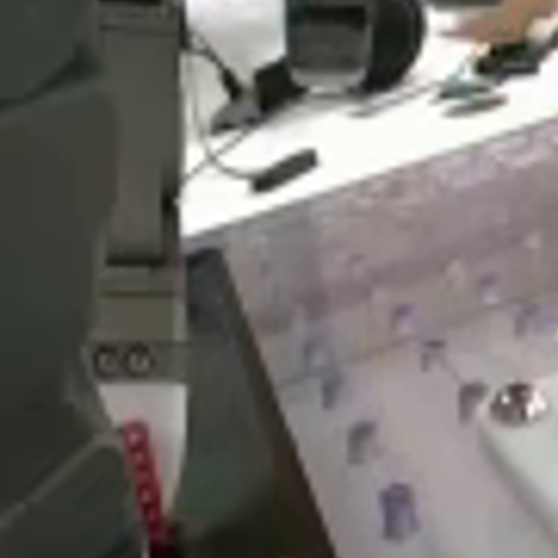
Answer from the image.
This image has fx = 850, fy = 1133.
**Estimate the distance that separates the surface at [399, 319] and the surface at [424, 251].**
The direct distance between the surface at [399, 319] and the surface at [424, 251] works out to 4.8 cm.

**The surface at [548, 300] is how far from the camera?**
The depth of the surface at [548, 300] is 21.4 cm.

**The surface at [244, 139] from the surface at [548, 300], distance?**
The estimated distance from the surface at [548, 300] to the surface at [244, 139] is 72.4 cm.

